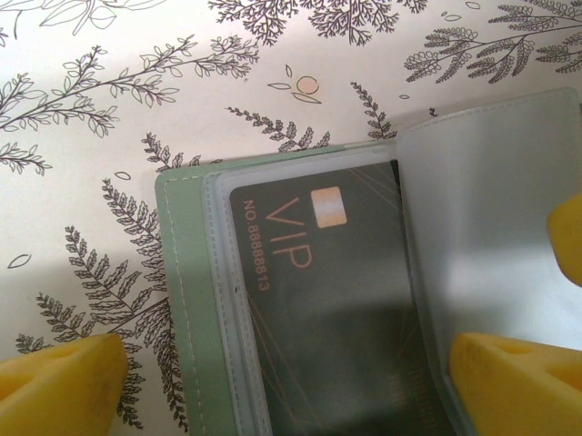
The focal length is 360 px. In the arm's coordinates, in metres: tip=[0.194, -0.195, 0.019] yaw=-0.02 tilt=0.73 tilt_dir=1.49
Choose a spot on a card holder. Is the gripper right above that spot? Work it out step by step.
Card holder: pixel (186, 272)
Going straight down, the gripper lands at: (300, 348)
Offset right in the image ≈ -0.030 m
Offset up in the image ≈ 0.020 m
Image right, in the arm's axes = (cos(yaw), sin(yaw)) = (cos(-0.02), sin(-0.02)) = (1.000, -0.020)
Image up, in the arm's axes = (-sin(yaw), cos(yaw)) = (0.020, 1.000)
Move = offset right · image right + offset up · image up = -0.030 · (1.000, -0.020) + 0.020 · (0.020, 1.000) = (-0.030, 0.021) m
Goal = tip + move = (0.194, -0.195) + (-0.030, 0.021) = (0.164, -0.174) m
Length of the move = √((-0.030)² + 0.021²) = 0.037 m
Lined up (within 0.02 m)? 0.037 ≥ 0.02, so no
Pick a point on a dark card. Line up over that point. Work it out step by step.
Dark card: pixel (309, 300)
Going straight down, the gripper lands at: (300, 348)
Offset right in the image ≈ 0.003 m
Offset up in the image ≈ 0.013 m
Image right, in the arm's axes = (cos(yaw), sin(yaw)) = (cos(-0.02), sin(-0.02)) = (1.000, -0.020)
Image up, in the arm's axes = (-sin(yaw), cos(yaw)) = (0.020, 1.000)
Move = offset right · image right + offset up · image up = 0.003 · (1.000, -0.020) + 0.013 · (0.020, 1.000) = (0.003, 0.013) m
Goal = tip + move = (0.194, -0.195) + (0.003, 0.013) = (0.197, -0.182) m
Length of the move = √(0.003² + 0.013²) = 0.013 m
Already lined up (within 0.02 m)? 0.013 < 0.02, so yes
